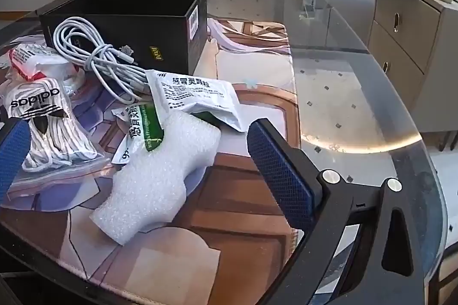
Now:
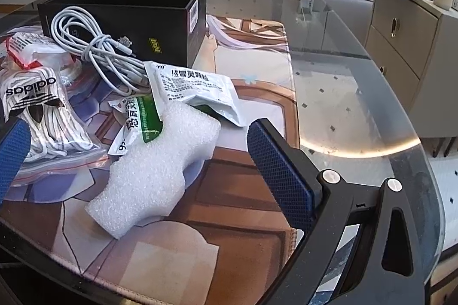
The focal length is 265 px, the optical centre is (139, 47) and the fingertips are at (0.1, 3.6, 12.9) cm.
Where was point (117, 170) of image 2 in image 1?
[119, 179]
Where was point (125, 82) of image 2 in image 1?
[127, 91]
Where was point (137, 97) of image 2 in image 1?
[139, 105]
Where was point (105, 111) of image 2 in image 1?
[108, 120]
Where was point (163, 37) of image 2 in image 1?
[163, 44]
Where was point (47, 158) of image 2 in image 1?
[52, 168]
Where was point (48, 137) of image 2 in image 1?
[53, 147]
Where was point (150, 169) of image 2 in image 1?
[151, 177]
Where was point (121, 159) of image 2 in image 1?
[124, 168]
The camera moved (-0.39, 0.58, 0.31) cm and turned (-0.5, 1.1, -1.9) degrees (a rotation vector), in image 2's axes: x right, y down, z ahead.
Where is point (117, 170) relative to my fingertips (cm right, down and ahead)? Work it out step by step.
In image 1: (119, 179)
Lens distortion: too large to triangulate
Estimated depth ≈ 13.4 cm
Right of the camera ≈ -1.2 cm
Down from the camera ≈ 6.7 cm
Offset = (right, down, depth) − fingertips = (-1.2, 6.7, 13.4) − (0.1, 3.6, 12.9) = (-1.3, 3.1, 0.5) cm
If I closed now, would that point be between the fingertips? no
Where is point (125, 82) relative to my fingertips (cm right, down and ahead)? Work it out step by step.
In image 1: (127, 91)
Lens distortion: small
Corrected for the turn = (127, 91) rotated by (0.5, -1.1, 1.9) degrees = (121, 88)
Parallax in y = 88 − 82 = 6 px, too small to triangulate
Estimated depth ≈ 23.8 cm
Right of the camera = (x − centre x) × depth ÷ focal length = (125 − 139) × 23.8 ÷ 265 = -1.3 cm
Down from the camera = (y − centre y) × depth ÷ focal length = (82 − 47) × 23.8 ÷ 265 = 3.1 cm
Offset = (right, down, depth) − fingertips = (-1.3, 3.1, 23.8) − (0.1, 3.6, 12.9) = (-1.4, -0.5, 10.9) cm
If I closed now, would that point be between the fingertips? no
